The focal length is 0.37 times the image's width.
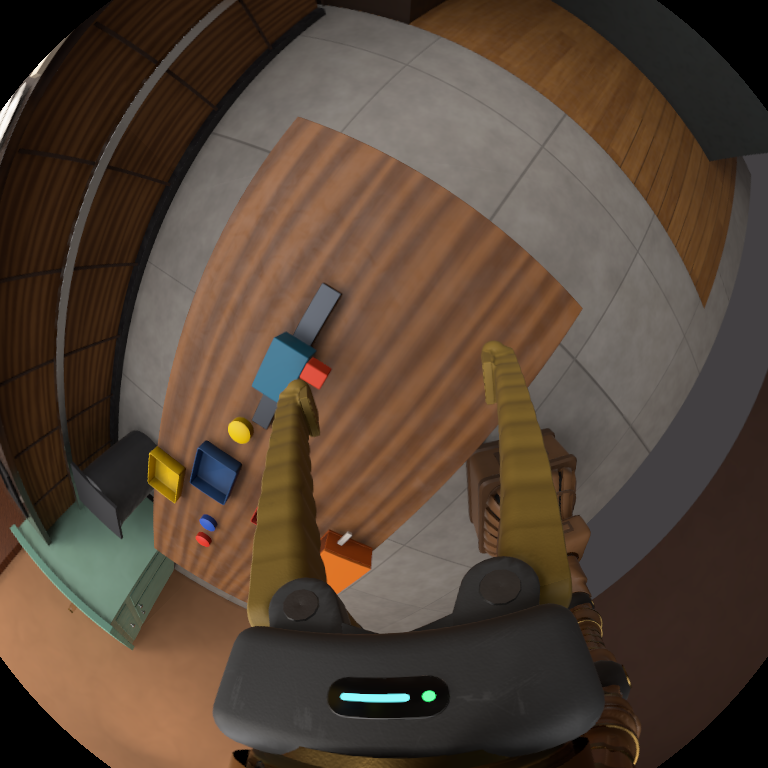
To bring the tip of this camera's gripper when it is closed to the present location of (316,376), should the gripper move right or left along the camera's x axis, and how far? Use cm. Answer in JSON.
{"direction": "left", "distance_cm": 9.8}

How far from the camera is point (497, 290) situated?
0.410m

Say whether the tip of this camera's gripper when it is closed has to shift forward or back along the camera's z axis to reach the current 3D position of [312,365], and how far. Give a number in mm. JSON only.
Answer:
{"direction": "forward", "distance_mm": 124}

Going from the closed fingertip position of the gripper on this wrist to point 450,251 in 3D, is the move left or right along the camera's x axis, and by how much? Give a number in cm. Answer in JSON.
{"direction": "right", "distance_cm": 9.0}

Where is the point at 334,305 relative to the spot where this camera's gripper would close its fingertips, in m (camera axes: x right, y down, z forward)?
(-0.085, -0.116, 0.177)

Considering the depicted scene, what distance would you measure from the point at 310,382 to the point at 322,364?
3.2 cm

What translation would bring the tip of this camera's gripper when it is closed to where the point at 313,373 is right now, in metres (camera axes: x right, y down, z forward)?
(-0.102, -0.012, 0.125)

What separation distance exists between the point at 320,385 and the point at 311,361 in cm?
3.4

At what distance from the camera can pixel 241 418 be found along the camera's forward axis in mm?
492

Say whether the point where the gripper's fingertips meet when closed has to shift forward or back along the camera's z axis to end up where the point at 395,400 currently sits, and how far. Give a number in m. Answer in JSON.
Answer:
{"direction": "forward", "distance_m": 0.244}

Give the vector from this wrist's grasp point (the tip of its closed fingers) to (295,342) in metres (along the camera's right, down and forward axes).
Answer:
(-0.143, -0.060, 0.174)

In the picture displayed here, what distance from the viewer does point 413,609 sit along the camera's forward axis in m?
2.136

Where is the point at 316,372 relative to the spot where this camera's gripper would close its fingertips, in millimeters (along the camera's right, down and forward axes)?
(-98, -13, 124)

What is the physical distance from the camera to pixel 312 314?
415mm

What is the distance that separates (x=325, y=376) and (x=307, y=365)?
0.027 metres

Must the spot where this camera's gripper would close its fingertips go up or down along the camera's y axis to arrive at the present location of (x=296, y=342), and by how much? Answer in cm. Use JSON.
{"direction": "up", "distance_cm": 6.1}

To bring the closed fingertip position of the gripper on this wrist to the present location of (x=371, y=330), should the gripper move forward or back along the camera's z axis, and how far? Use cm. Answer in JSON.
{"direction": "forward", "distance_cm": 20.4}

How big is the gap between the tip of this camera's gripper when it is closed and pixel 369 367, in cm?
22.9

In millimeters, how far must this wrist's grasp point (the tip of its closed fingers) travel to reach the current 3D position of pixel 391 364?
225

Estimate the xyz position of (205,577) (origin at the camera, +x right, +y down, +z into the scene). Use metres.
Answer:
(-0.681, 0.739, 0.753)
